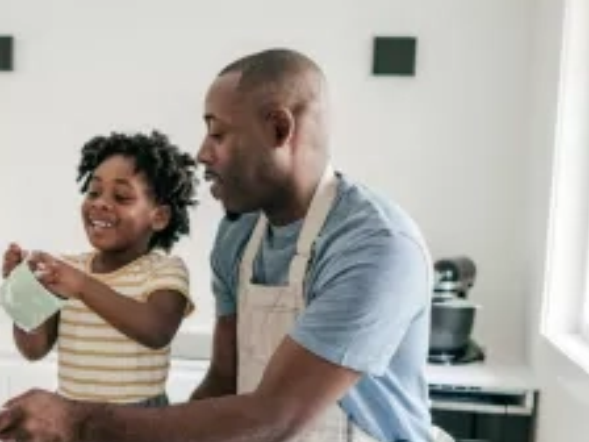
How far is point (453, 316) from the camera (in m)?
2.971
